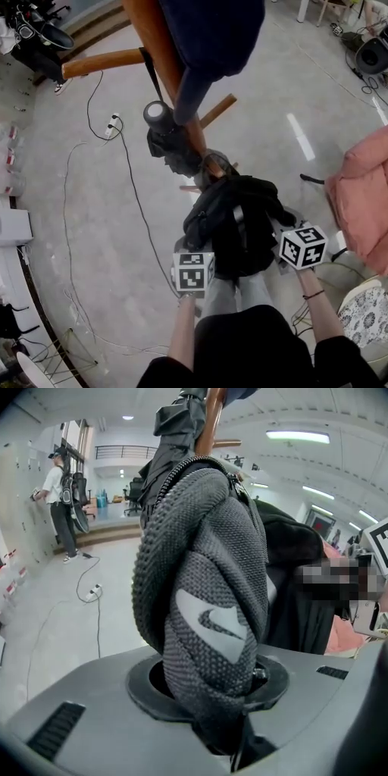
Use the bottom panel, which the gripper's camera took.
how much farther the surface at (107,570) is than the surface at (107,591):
24 centimetres
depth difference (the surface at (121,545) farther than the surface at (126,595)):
72 centimetres
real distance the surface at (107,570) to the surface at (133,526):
136 centimetres
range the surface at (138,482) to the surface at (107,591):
319 centimetres
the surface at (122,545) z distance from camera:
176 centimetres
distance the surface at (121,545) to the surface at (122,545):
3 centimetres
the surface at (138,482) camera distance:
239 centimetres
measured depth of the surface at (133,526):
212 centimetres
